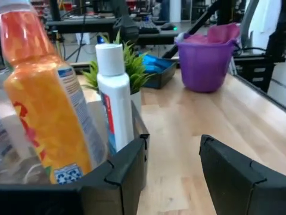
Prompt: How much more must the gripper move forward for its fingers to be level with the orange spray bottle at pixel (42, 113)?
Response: Along where the gripper points, the separation between its tips and the orange spray bottle at pixel (42, 113) is 8.1 centimeters.

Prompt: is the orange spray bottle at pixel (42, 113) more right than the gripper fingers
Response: No.

